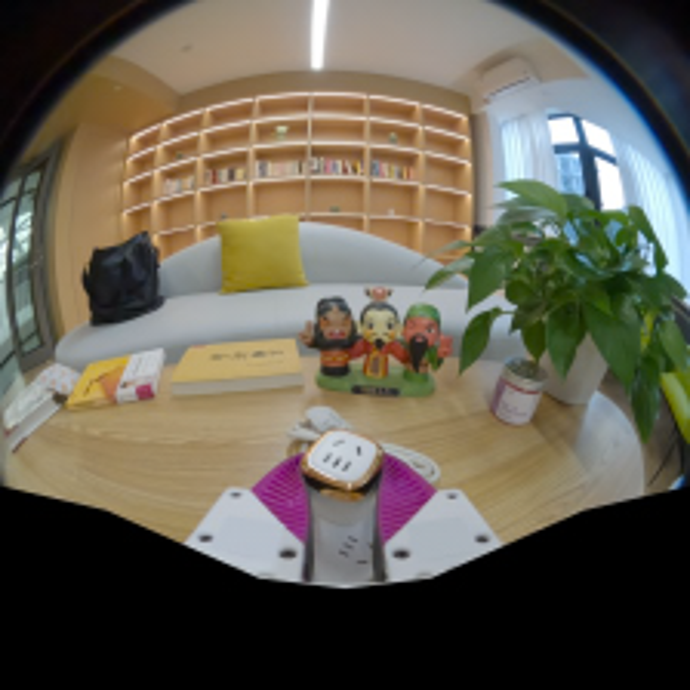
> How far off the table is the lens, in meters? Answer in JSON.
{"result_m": 0.216}
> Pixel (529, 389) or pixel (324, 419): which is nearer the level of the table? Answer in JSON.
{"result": "pixel (324, 419)"}
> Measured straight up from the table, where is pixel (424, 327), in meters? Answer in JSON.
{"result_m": 0.097}
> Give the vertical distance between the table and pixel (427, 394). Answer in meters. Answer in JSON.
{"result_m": 0.000}
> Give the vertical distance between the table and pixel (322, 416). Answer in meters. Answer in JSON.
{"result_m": 0.034}
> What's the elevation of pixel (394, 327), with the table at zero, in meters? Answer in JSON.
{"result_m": 0.092}
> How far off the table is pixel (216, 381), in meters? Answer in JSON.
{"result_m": 0.020}
